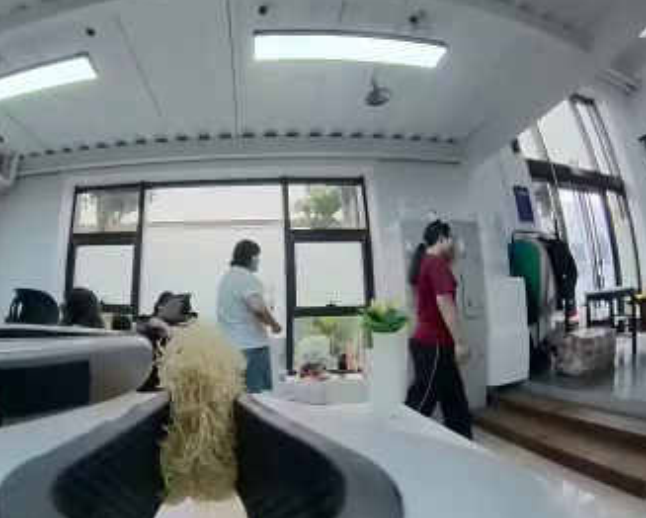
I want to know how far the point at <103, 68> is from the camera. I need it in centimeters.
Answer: That's 157.6 centimeters.
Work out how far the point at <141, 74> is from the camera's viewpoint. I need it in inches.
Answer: Looks like 69.9 inches.
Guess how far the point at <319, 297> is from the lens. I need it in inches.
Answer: About 132.2 inches.
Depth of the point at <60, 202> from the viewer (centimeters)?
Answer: I'd estimate 240.7 centimeters.
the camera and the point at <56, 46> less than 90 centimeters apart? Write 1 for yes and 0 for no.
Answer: 0
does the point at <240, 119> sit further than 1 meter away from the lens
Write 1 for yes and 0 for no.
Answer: 1
